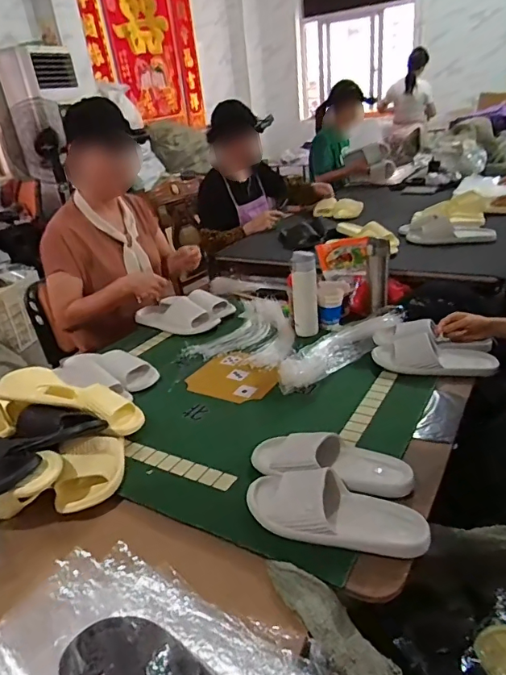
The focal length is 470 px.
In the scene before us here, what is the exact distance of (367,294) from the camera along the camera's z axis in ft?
4.55

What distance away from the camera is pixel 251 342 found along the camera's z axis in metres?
1.28

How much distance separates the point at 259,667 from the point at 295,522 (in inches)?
7.40

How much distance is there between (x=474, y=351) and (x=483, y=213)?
988 millimetres

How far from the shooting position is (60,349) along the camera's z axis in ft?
5.52

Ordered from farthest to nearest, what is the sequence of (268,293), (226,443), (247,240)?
(247,240), (268,293), (226,443)

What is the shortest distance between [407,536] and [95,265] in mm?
1183

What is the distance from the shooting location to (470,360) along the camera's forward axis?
1051mm

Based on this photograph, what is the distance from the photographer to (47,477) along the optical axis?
732 mm

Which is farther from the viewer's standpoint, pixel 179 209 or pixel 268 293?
pixel 179 209

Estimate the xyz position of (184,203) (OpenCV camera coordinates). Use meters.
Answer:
(-0.344, -0.668, 2.393)

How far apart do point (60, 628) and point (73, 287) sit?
1.03 metres

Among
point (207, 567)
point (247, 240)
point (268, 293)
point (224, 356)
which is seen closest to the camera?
point (207, 567)

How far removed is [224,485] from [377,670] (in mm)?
341

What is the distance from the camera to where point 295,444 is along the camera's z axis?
0.80 meters

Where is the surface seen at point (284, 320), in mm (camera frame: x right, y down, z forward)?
(93, -49, 1374)

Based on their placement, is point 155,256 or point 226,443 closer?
point 226,443

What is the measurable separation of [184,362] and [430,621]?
789mm

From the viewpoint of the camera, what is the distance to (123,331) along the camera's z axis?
59.40 inches

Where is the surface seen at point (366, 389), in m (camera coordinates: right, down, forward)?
(0.250, 0.116, 1.025)

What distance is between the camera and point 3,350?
8.273ft

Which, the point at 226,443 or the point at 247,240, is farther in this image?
the point at 247,240

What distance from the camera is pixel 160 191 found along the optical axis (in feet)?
7.84
